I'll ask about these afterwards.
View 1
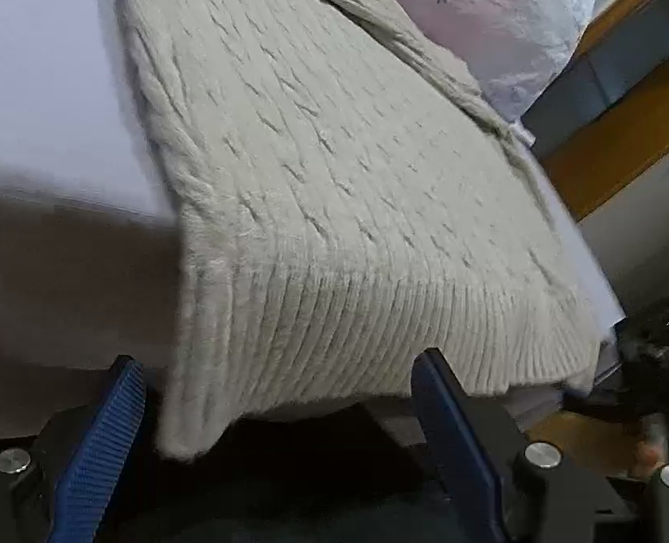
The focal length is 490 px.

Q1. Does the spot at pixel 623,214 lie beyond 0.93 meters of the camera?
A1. yes

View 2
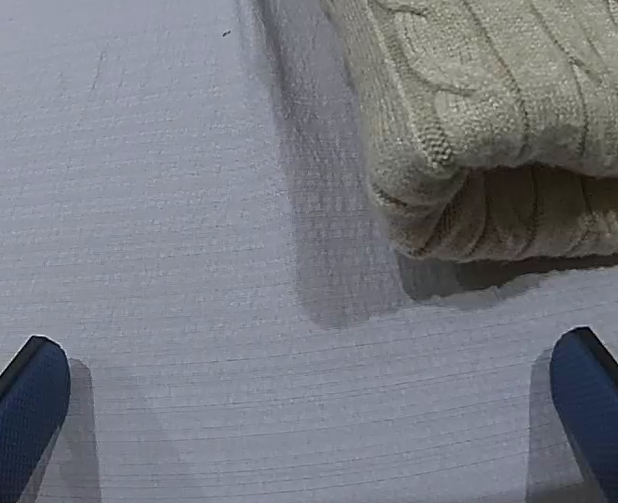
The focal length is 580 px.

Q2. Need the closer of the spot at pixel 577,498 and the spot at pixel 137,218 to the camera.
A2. spot at pixel 577,498

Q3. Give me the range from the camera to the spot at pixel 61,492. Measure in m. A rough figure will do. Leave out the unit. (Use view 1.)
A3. 0.06

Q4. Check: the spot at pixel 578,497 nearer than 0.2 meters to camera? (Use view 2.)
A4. yes

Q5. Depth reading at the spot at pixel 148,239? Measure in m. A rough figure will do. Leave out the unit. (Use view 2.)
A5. 0.13

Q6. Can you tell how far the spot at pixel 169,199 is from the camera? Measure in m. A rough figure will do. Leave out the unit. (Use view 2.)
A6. 0.13

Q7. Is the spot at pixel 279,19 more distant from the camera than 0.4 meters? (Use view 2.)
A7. no

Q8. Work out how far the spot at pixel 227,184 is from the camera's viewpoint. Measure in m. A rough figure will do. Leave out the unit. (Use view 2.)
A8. 0.14

